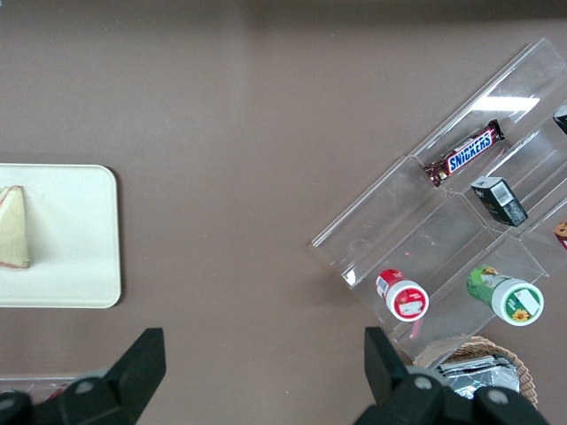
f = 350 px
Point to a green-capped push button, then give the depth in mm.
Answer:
I don't see any green-capped push button in this image.
